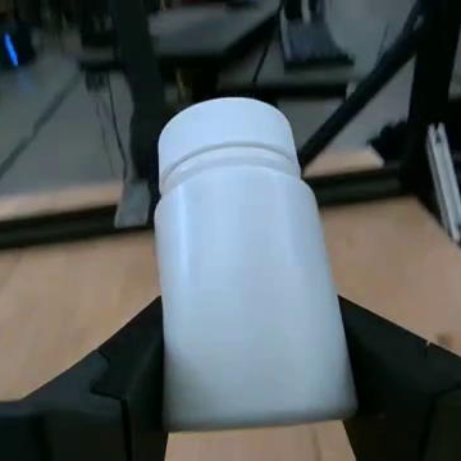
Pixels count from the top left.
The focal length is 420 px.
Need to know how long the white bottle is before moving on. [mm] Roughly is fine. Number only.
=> 67
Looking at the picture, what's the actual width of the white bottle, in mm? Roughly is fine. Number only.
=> 34
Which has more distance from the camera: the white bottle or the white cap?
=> white cap
